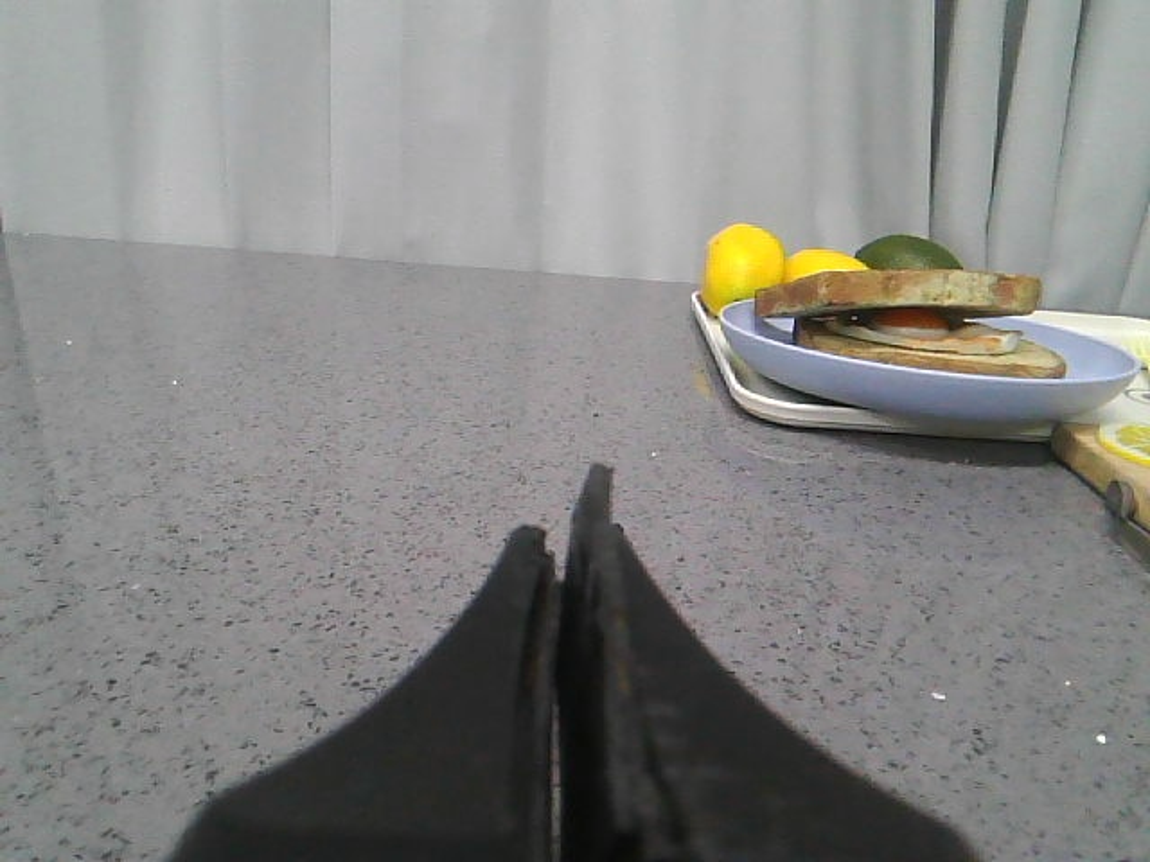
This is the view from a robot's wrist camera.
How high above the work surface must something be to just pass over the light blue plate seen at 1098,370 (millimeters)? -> 45 mm.
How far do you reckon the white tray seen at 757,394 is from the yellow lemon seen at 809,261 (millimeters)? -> 203 mm.
